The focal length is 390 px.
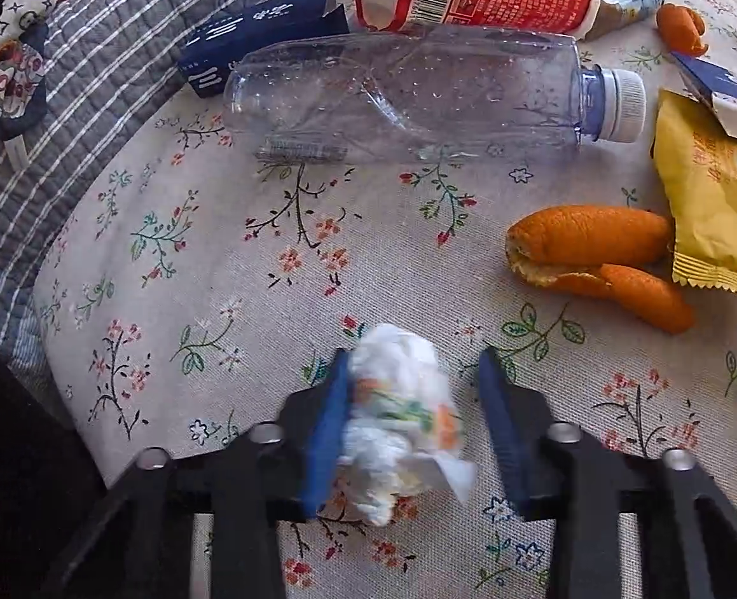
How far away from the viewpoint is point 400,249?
0.484 feet

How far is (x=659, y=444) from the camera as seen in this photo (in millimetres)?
94

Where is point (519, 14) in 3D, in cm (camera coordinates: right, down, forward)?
(6.0, -11.8, 12.2)

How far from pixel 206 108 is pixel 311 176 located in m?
0.123

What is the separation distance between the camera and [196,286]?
0.544ft

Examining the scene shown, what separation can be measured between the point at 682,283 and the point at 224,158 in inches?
8.67

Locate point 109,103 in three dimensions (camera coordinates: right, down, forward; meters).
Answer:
(-0.201, -0.137, 0.219)

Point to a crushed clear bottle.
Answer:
(418, 96)

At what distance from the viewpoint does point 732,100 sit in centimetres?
9.5

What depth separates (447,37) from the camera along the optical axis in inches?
5.06

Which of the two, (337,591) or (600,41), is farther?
(600,41)

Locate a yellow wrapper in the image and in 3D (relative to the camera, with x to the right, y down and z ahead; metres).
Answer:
(729, 203), at (0.131, -0.032, 0.095)

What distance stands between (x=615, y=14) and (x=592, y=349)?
209 millimetres

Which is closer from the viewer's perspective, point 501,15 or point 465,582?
point 465,582

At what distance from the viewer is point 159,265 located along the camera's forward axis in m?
0.177

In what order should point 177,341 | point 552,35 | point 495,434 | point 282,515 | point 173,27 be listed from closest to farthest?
1. point 282,515
2. point 495,434
3. point 552,35
4. point 177,341
5. point 173,27

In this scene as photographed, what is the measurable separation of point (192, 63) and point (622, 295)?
0.261 m

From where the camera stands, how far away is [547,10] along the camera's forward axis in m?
0.118

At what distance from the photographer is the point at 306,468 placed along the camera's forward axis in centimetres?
7.5
